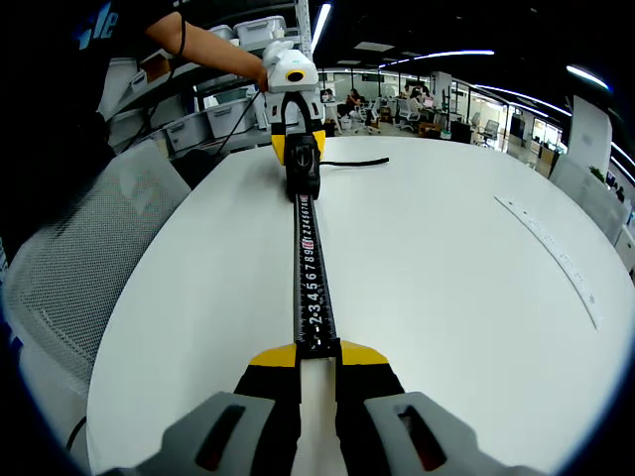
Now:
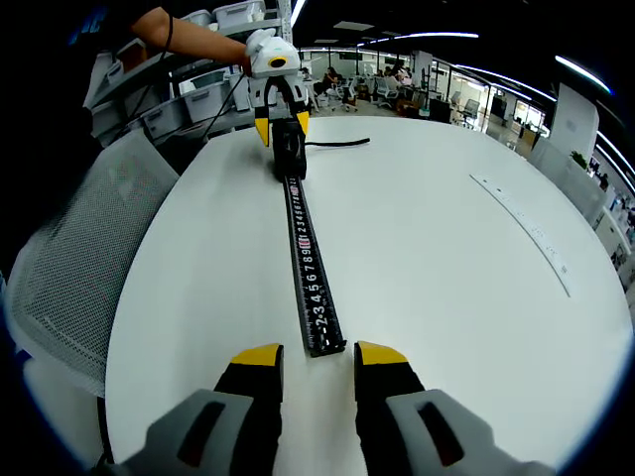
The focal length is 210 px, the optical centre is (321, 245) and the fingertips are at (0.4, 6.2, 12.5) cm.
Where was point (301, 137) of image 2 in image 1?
[315, 153]
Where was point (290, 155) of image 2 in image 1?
[303, 171]
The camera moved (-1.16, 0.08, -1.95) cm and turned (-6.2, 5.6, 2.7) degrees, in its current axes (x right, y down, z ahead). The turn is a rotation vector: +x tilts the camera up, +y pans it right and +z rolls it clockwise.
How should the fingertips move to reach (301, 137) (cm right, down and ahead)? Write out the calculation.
In image 1: (315, 153)
Lens distortion: too large to triangulate
Depth ≈ 26.7 cm
Right of the camera ≈ -2.9 cm
Down from the camera ≈ -15.2 cm
Offset = (right, down, depth) − fingertips = (-2.9, -15.2, 26.7) − (0.4, 6.2, 12.5) = (-3.3, -21.4, 14.2) cm
Between the fingers? no
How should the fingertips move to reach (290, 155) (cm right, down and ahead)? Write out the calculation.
In image 1: (303, 171)
Lens distortion: too large to triangulate
Depth ≈ 26.8 cm
Right of the camera ≈ -4.3 cm
Down from the camera ≈ -12.4 cm
Offset = (right, down, depth) − fingertips = (-4.3, -12.4, 26.8) − (0.4, 6.2, 12.5) = (-4.7, -18.6, 14.3) cm
Between the fingers? no
